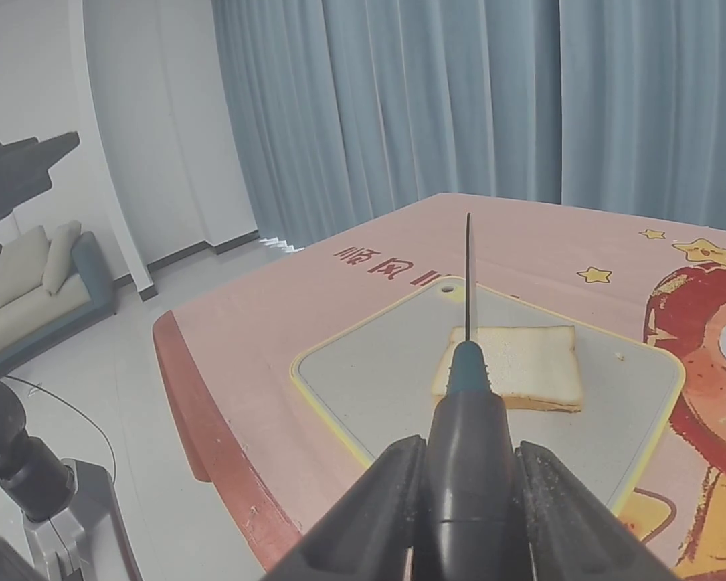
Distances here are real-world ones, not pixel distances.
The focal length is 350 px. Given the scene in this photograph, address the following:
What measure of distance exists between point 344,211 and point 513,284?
6.063ft

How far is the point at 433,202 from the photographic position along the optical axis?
2.212 feet

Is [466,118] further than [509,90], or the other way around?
[466,118]

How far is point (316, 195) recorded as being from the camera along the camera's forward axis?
228.5 centimetres

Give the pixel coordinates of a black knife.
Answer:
(466, 282)

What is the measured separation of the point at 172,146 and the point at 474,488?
3775 mm

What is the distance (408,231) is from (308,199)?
6.514ft

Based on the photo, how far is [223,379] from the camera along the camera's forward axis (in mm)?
315

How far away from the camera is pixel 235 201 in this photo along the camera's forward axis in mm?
3365

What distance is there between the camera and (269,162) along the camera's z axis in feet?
8.767

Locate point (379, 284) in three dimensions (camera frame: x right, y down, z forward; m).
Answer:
(0.019, -0.006, 0.407)

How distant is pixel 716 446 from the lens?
12.1cm

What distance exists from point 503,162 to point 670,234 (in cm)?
83.7

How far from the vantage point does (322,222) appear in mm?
2383

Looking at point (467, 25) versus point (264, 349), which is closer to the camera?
point (264, 349)

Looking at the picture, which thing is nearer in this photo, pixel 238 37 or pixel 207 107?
pixel 238 37

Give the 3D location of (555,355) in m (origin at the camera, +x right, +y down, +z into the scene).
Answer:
(0.130, 0.048, 0.213)

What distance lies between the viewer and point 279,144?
2431 mm
